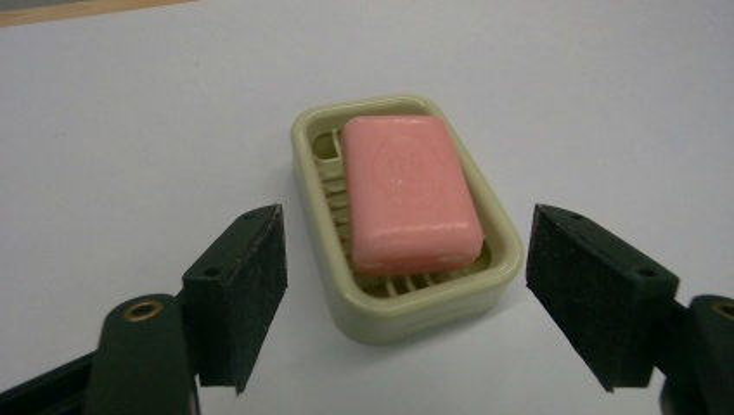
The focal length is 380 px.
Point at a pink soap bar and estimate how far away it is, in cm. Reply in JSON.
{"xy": [416, 229], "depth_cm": 15.2}
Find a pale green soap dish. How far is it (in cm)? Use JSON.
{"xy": [388, 306], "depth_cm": 14.3}
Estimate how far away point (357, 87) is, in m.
0.266
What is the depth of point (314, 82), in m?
0.266
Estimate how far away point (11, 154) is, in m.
0.211
